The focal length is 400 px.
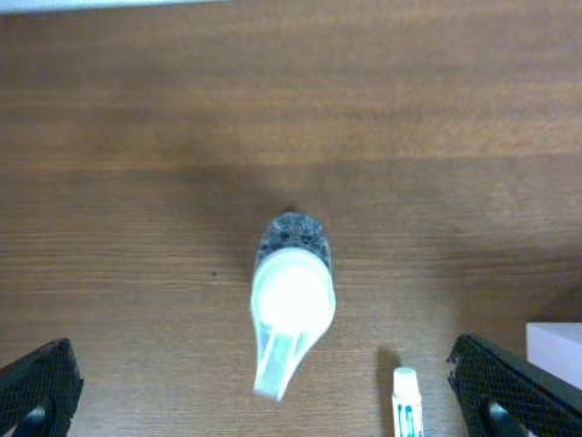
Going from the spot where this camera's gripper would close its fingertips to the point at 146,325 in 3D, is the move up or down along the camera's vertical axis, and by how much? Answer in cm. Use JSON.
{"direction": "down", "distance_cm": 5.8}

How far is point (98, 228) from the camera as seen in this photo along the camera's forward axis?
0.333 metres

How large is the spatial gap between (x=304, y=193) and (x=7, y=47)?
30.0cm

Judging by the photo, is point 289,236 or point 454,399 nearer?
point 289,236

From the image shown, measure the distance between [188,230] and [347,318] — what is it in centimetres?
15.3

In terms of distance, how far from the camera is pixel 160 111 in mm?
338

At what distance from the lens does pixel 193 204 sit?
33.4 centimetres

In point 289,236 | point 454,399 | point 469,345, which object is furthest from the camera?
point 454,399

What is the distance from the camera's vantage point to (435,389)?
32.6cm

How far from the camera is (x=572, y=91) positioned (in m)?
0.337

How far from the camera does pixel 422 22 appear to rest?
340 mm

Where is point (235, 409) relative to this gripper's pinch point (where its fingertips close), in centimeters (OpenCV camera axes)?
(-4.0, 12.6, 23.1)

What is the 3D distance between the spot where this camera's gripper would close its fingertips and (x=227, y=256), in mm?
241

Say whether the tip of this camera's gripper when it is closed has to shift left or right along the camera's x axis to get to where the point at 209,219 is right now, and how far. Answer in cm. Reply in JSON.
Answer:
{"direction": "left", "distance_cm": 6.4}

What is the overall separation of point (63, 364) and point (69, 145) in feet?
0.999

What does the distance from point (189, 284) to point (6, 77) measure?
251 millimetres

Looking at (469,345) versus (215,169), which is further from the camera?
(215,169)

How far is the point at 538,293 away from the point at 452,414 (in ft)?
0.398

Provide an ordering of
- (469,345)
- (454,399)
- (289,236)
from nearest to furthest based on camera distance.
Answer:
(469,345)
(289,236)
(454,399)

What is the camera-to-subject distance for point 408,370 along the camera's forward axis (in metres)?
0.314

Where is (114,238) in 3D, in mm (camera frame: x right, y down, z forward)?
(-153, 17, 332)

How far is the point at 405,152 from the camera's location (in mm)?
335

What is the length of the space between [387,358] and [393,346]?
11 millimetres

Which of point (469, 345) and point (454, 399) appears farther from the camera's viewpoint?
point (454, 399)

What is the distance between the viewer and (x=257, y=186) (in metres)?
0.334

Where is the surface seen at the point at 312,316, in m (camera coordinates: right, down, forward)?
(0.009, 0.041, 0.165)

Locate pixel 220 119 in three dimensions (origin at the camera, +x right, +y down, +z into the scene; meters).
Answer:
(-0.062, -0.085, 0.337)
